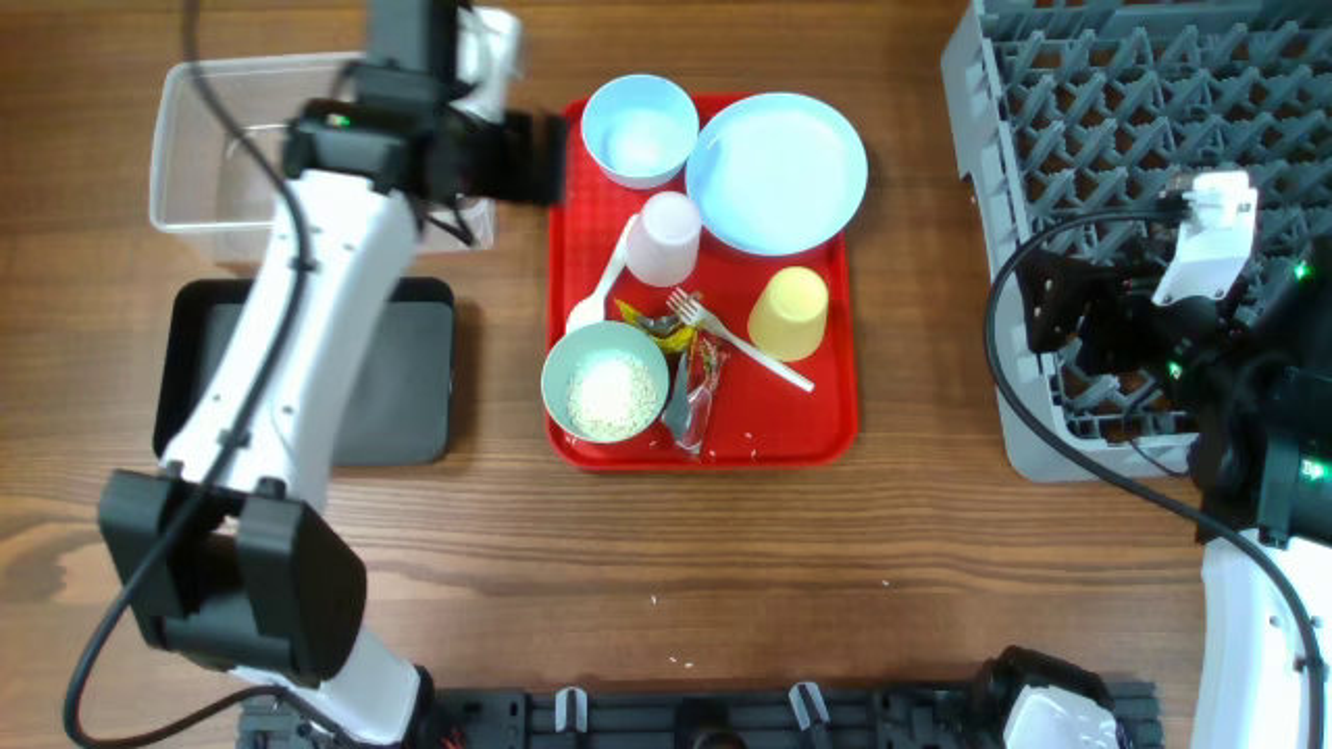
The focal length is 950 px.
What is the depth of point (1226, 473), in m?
0.47
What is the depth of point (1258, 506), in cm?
45.3
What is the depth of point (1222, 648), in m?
0.46
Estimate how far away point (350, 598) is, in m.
0.49
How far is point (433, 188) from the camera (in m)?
0.55
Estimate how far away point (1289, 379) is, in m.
0.49
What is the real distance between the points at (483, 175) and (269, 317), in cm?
25.5
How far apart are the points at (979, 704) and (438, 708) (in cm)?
41.0
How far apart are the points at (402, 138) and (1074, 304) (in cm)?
41.6
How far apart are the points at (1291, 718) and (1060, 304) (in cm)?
26.4
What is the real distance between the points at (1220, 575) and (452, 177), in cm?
47.4
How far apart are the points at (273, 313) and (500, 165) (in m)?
0.27
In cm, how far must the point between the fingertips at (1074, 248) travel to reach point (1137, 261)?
4.9
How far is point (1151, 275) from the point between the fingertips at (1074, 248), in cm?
9.4
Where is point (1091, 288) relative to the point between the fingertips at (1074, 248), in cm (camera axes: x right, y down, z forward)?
-2.7, 3.6, -8.7
